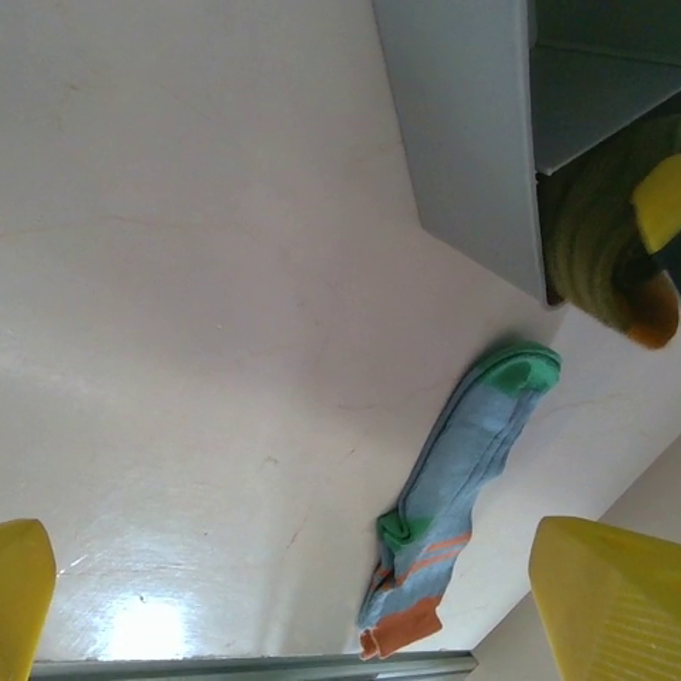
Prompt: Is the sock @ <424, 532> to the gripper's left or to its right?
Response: right

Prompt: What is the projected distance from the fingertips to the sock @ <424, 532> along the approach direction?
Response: 237 mm

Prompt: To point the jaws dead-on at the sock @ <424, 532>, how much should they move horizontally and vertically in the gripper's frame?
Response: 102 mm to the right, 231 mm down

